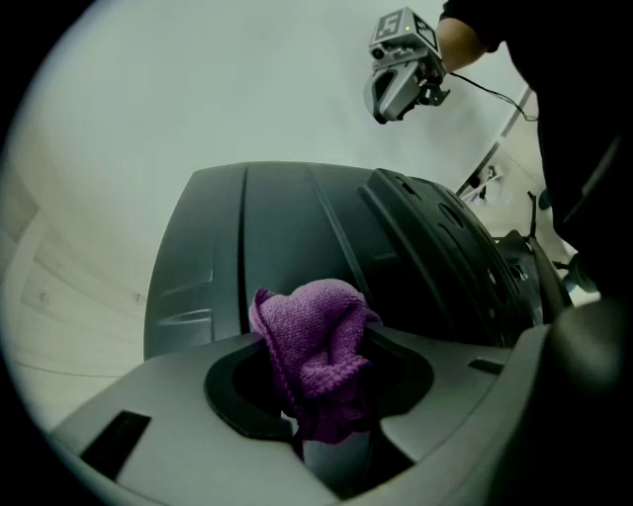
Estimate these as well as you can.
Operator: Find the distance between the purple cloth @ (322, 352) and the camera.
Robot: Approx. 87mm
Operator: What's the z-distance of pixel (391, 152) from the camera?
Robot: Approx. 519mm
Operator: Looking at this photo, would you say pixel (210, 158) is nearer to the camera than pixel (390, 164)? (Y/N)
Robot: Y
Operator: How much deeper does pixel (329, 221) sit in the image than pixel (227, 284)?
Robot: Approx. 54mm
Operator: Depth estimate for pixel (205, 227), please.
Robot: Approx. 146mm
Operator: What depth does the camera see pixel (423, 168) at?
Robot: Approx. 605mm
